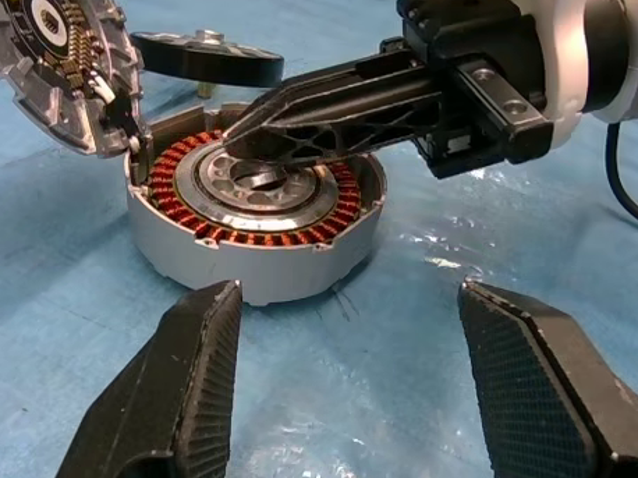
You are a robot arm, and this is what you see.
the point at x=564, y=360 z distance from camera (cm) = 7
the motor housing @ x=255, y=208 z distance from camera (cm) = 19
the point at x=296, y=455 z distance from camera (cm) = 15
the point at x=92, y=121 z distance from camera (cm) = 17
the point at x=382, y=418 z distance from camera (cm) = 16
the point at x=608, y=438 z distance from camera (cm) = 6
